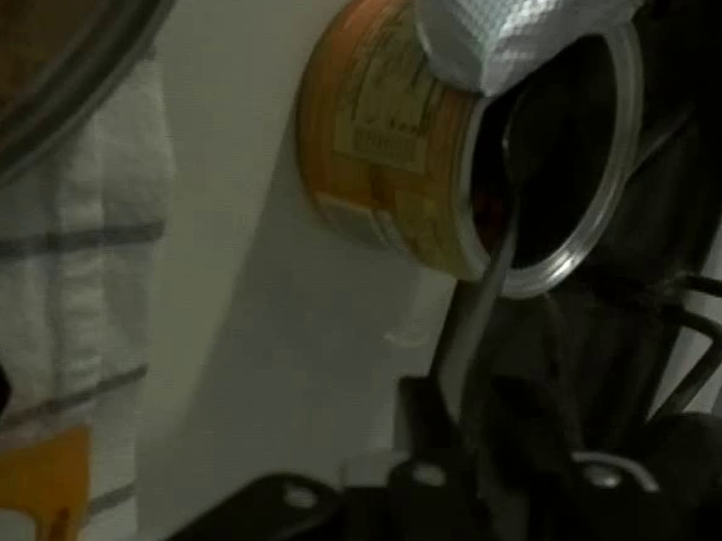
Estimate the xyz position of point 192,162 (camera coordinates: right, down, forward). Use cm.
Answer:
(-4.5, -2.9, 24.4)

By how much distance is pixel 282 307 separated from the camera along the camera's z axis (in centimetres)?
28.5

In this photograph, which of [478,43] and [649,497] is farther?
[478,43]

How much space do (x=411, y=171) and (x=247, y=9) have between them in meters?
0.061

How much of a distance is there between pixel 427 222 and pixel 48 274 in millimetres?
105

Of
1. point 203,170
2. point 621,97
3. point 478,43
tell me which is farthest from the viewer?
point 621,97

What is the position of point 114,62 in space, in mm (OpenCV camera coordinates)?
(-42, -35, 153)

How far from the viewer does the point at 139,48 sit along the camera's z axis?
15.5cm

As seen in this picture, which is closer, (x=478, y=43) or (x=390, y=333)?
(x=478, y=43)

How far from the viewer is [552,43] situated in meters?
0.232

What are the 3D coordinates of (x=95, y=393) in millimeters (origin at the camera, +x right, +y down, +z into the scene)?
(-58, 27, 194)

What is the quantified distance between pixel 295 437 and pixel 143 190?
14.7 centimetres

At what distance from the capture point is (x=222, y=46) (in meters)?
0.242

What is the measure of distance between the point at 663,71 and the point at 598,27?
0.124m

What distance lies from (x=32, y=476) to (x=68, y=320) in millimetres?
32

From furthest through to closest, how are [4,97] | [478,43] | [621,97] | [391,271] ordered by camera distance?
[391,271] > [621,97] > [478,43] > [4,97]

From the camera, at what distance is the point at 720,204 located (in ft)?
1.482

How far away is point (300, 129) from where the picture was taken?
10.53 inches

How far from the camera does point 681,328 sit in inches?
19.33

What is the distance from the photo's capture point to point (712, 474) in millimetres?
379

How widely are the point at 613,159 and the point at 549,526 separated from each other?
0.169m

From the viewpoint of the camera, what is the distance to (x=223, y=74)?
24.5cm

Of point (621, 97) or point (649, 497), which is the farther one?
point (621, 97)
